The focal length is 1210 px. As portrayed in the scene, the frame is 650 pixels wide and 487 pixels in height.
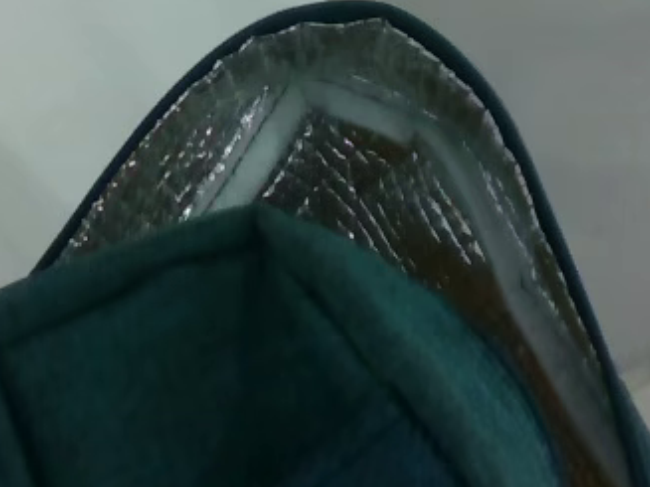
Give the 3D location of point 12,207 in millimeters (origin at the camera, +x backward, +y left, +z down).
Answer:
(-425, 111, -13)

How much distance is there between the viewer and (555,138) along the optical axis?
5.116ft

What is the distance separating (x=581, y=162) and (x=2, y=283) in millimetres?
1250

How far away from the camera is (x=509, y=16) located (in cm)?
151.2

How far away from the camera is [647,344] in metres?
1.676

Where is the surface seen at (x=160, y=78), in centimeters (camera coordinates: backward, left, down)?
(-57.8, 7.9, -8.0)

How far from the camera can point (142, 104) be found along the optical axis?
0.549 meters

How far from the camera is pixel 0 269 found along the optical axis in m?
0.402

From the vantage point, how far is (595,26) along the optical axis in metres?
1.498

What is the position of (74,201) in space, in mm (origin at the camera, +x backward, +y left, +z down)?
(-460, 96, -16)

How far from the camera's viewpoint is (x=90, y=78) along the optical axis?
521 millimetres

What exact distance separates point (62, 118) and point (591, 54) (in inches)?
44.37

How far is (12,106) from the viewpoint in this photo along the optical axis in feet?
1.504

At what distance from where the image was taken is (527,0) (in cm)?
150.2
